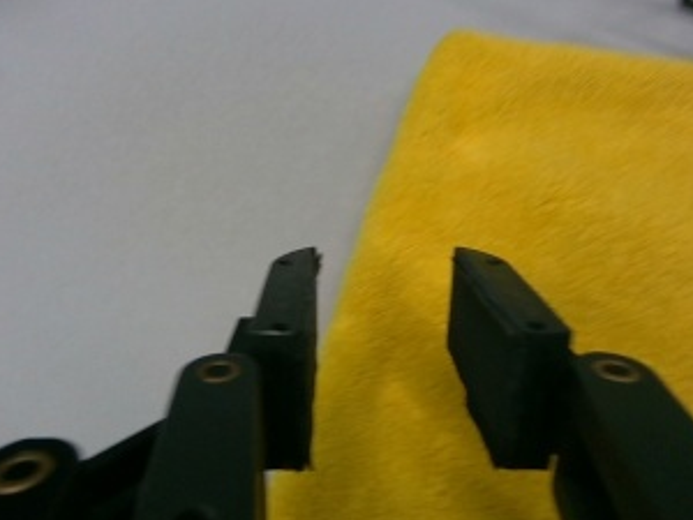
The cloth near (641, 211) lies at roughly 14.9 cm from the camera.
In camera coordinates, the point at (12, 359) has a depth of 15.6 cm.
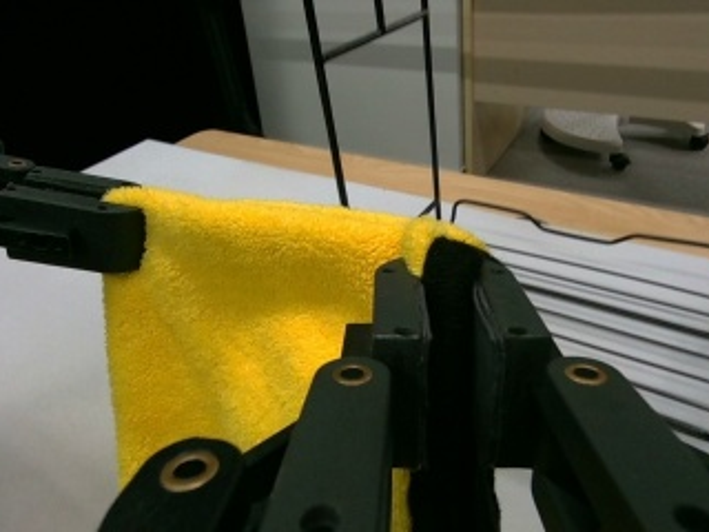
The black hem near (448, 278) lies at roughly 9.2 cm from the camera.
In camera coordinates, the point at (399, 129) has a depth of 164.5 cm.
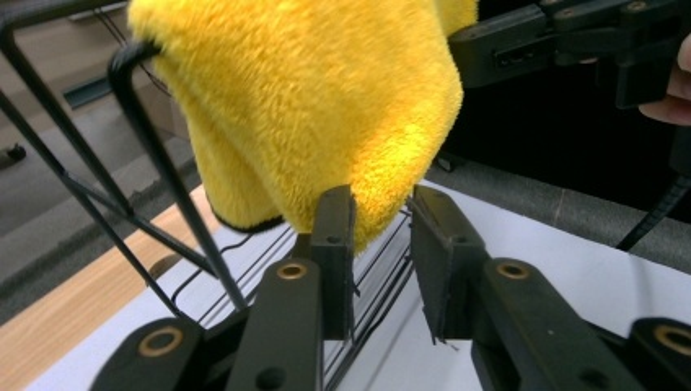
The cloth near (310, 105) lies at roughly 10.2 cm from the camera.
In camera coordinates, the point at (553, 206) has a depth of 118.9 cm.
